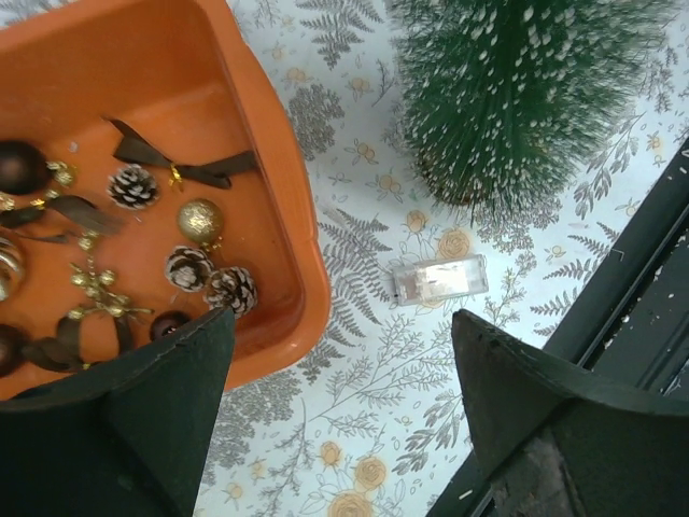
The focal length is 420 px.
Would moving the gripper leftward in the image take it from the dark ball at (25,175) toward the frosted pine cone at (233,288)? Answer: No
True or false: from the camera, it is false that the frosted pine cone is left of the dark ball at (25,175)? Answer: True
Which direction, left or right as seen in the image, should the gold ball at (199,218) be nudged to get it closer to the bristly tree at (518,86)? Answer: Right
Scanning the image from left to right, would you reach the bristly tree before or after the gripper? Answer: After
If I draw an arrow from the gold ball at (199,218) to the gripper, does it point left or right? Answer: Right
To drag the orange tray at (168,67) toward the middle of the image, which side of it do you hold, right or left? Answer: Right
